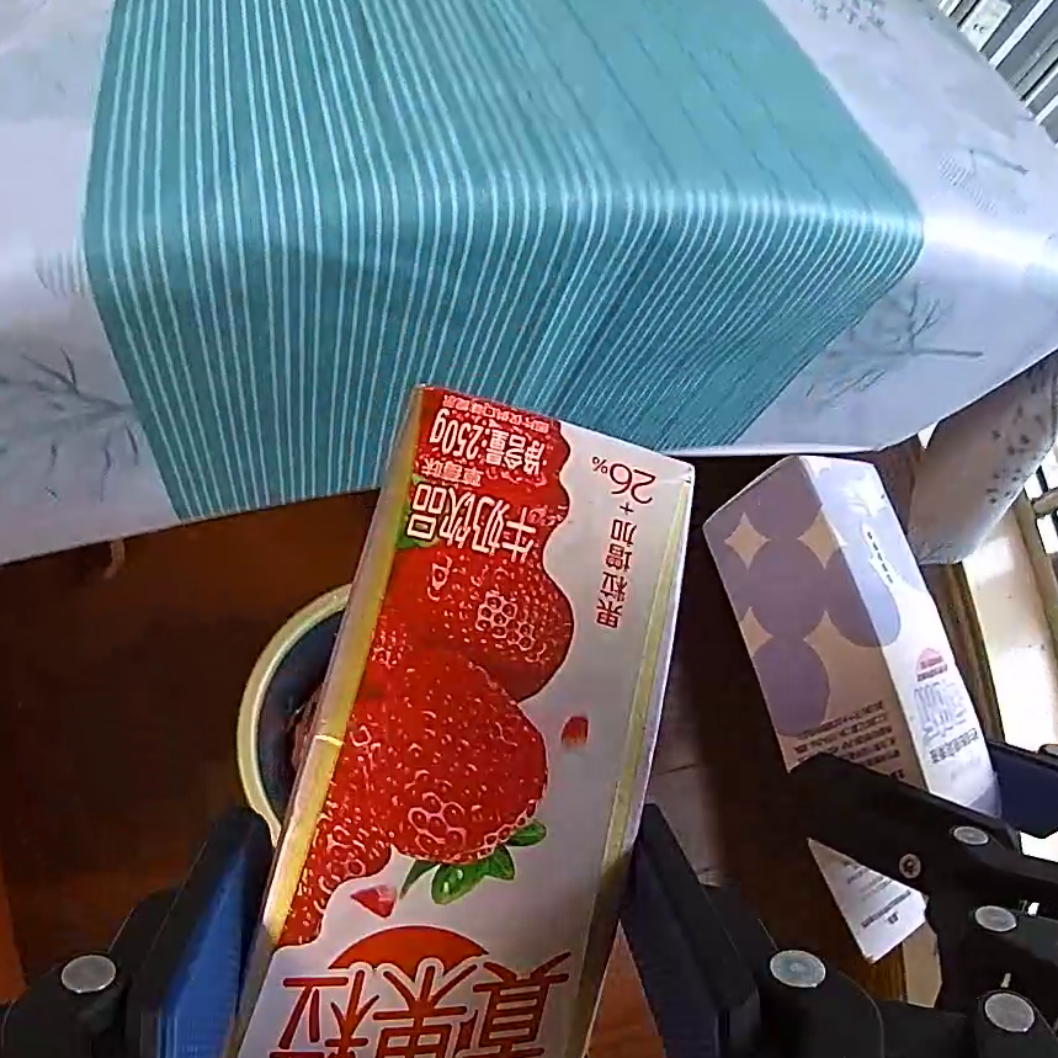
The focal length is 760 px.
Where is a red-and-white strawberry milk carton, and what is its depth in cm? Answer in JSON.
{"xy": [429, 960], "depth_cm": 10.3}
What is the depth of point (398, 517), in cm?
12.2
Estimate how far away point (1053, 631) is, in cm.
55.2
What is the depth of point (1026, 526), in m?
0.57
